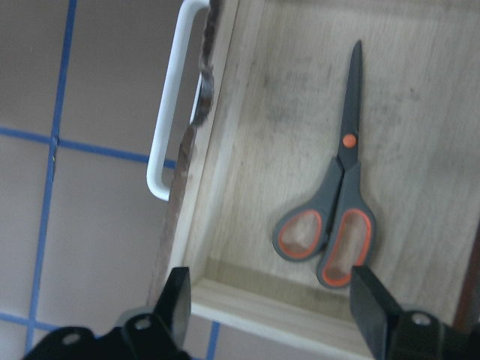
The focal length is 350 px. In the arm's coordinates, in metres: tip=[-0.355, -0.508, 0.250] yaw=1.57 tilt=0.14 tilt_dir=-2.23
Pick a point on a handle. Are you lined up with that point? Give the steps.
Handle: at (352, 238)
Spot straight below the gripper: (273, 249)
Offset right in the picture ≈ 0.061 m
Offset up in the picture ≈ 0.010 m
Picture right, in the arm's axes = (cos(yaw), sin(yaw)) = (cos(1.57), sin(1.57)) = (0.001, 1.000)
Picture up, in the arm's axes = (-sin(yaw), cos(yaw)) = (-1.000, 0.001)
Move = offset right × picture right + offset up × picture up = 0.061 × (0.001, 1.000) + 0.010 × (-1.000, 0.001) = (-0.010, 0.061) m
Target = tip + move = (-0.355, -0.508) + (-0.010, 0.061) = (-0.365, -0.447) m
Length of the move = √((-0.010)² + 0.061²) = 0.062 m
Lined up (within 0.02 m)? 0.062 ≥ 0.02, so no
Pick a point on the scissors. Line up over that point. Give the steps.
Scissors: at (335, 220)
Spot straight below the gripper: (273, 249)
Offset right in the picture ≈ 0.048 m
Offset up in the picture ≈ 0.024 m
Picture right, in the arm's axes = (cos(yaw), sin(yaw)) = (cos(1.57), sin(1.57)) = (0.001, 1.000)
Picture up, in the arm's axes = (-sin(yaw), cos(yaw)) = (-1.000, 0.001)
Move = offset right × picture right + offset up × picture up = 0.048 × (0.001, 1.000) + 0.024 × (-1.000, 0.001) = (-0.024, 0.048) m
Target = tip + move = (-0.355, -0.508) + (-0.024, 0.048) = (-0.379, -0.460) m
Length of the move = √((-0.024)² + 0.048²) = 0.054 m
Lined up already (within 0.02 m)? 0.054 ≥ 0.02, so no
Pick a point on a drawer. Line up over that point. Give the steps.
Drawer: at (253, 163)
Spot straight below the gripper: (273, 249)
Offset right in the picture ≈ -0.017 m
Offset up in the picture ≈ 0.069 m
Picture right, in the arm's axes = (cos(yaw), sin(yaw)) = (cos(1.57), sin(1.57)) = (0.001, 1.000)
Picture up, in the arm's axes = (-sin(yaw), cos(yaw)) = (-1.000, 0.001)
Move = offset right × picture right + offset up × picture up = -0.017 × (0.001, 1.000) + 0.069 × (-1.000, 0.001) = (-0.069, -0.017) m
Target = tip + move = (-0.355, -0.508) + (-0.069, -0.017) = (-0.424, -0.525) m
Length of the move = √((-0.069)² + (-0.017)²) = 0.071 m
Lined up already (within 0.02 m)? 0.071 ≥ 0.02, so no
